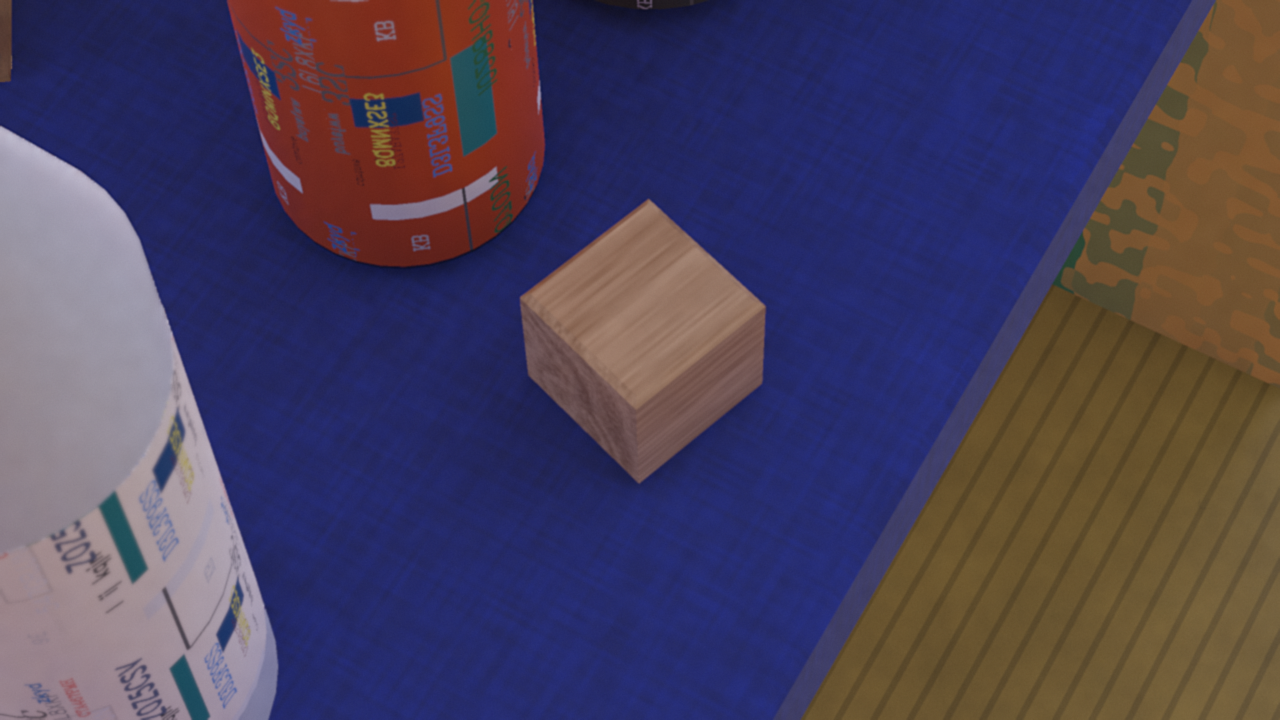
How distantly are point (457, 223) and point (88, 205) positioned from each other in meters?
0.146

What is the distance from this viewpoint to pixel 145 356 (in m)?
0.353

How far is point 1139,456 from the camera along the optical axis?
4.634 feet

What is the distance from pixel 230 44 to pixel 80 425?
200 mm

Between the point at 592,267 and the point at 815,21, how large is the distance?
0.093 meters

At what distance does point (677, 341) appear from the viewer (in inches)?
18.01

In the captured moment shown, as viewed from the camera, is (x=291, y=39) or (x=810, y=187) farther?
(x=810, y=187)

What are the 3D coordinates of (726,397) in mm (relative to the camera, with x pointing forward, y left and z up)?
(478, -16, -7)

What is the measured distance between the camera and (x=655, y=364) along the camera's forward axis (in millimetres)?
455

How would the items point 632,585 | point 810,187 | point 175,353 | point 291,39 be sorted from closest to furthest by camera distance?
point 175,353 < point 291,39 < point 632,585 < point 810,187

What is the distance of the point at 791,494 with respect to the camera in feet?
1.564

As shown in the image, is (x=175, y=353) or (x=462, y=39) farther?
(x=462, y=39)

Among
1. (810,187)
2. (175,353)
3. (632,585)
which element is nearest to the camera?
(175,353)

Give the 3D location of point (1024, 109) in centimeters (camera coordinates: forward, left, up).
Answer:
(51.8, -7.5, 4.9)

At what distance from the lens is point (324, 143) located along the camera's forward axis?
1.524 ft

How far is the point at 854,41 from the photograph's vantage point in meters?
0.526

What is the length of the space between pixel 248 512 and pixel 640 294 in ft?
0.269

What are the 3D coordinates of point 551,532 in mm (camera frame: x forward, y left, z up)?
(474, 16, -31)

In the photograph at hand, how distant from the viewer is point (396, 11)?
1.410 feet

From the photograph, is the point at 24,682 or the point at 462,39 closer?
the point at 24,682

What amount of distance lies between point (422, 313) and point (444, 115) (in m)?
0.052

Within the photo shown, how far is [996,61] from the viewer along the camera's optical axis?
0.523m

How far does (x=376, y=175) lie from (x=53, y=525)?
132 mm
